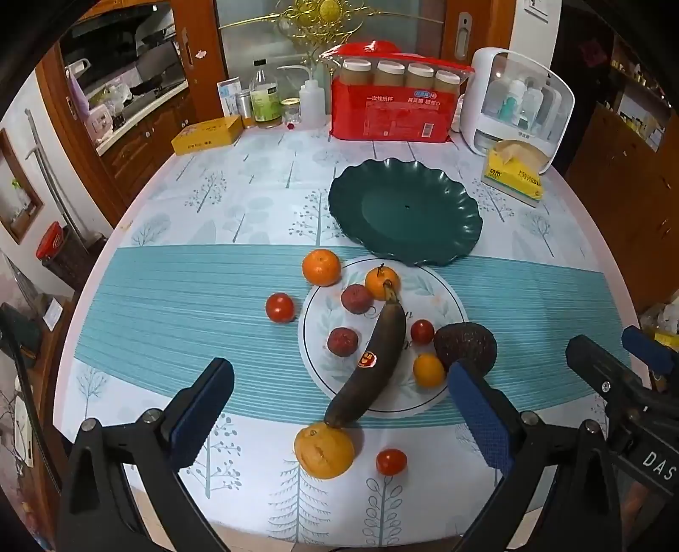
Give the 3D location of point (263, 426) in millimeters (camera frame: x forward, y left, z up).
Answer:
(231, 75, -140)

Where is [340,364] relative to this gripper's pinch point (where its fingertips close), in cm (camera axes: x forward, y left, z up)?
(13.6, -0.2, -4.5)

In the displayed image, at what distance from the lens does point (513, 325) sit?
0.284 meters

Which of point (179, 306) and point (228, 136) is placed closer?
point (179, 306)

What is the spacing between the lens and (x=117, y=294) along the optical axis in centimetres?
31.2

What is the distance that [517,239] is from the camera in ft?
1.188

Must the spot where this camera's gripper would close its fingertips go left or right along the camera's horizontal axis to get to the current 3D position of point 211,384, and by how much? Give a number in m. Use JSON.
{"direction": "left", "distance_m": 0.048}

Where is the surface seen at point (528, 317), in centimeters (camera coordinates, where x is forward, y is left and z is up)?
(28.8, -26.1, -4.1)

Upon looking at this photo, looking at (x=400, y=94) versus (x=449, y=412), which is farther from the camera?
(x=400, y=94)

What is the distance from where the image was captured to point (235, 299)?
0.308 meters

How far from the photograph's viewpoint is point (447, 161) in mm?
479

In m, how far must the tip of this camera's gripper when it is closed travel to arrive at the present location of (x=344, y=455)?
0.116

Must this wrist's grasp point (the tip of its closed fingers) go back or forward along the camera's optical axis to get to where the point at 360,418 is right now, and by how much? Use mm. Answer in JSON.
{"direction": "forward", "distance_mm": 106}

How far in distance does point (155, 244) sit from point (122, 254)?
0.084 m

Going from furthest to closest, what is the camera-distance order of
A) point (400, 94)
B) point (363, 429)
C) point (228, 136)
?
point (228, 136), point (400, 94), point (363, 429)

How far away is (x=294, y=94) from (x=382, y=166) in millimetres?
354

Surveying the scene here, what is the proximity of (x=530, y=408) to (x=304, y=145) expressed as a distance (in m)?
0.614

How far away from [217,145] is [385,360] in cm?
61.7

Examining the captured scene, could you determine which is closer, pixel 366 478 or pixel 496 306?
pixel 366 478

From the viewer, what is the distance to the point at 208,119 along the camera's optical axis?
0.611m

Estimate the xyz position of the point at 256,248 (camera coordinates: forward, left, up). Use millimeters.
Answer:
(350, 115, 55)

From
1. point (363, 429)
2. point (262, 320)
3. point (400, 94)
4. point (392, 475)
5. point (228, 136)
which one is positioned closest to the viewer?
point (392, 475)

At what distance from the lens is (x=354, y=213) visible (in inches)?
14.61

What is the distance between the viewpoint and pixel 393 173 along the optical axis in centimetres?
42.2

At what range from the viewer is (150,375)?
9.84 inches

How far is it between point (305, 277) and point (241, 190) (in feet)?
0.796

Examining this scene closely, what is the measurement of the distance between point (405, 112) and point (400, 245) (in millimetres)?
334
